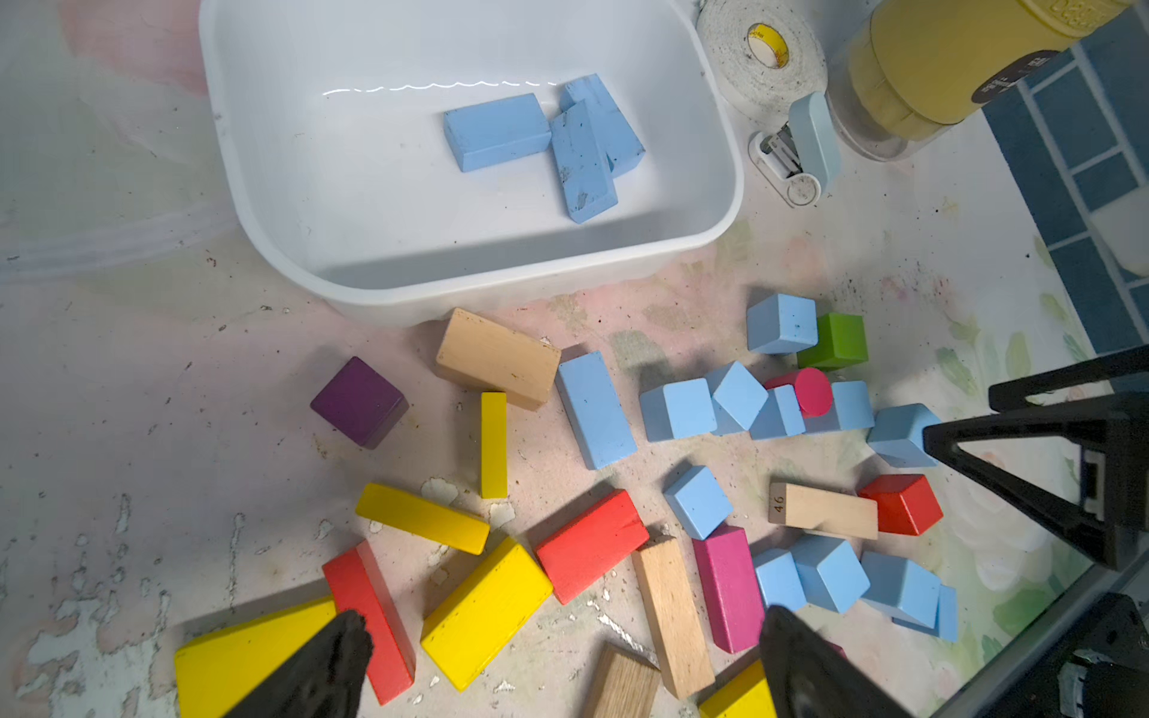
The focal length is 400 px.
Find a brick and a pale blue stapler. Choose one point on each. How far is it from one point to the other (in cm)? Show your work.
Brick: pixel (592, 410), depth ≈ 22.9 cm
Pale blue stapler: pixel (801, 149), depth ≈ 29.1 cm
Gap across the image ≈ 23.3 cm
Depth gap = 29.1 - 22.9 = 6.2 cm
Total distance = √(gap across the image² + depth gap²) = √(23.3² + 6.2²) = 24.1 cm
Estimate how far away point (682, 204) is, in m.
0.261
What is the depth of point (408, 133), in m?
0.240
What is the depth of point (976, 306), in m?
0.364
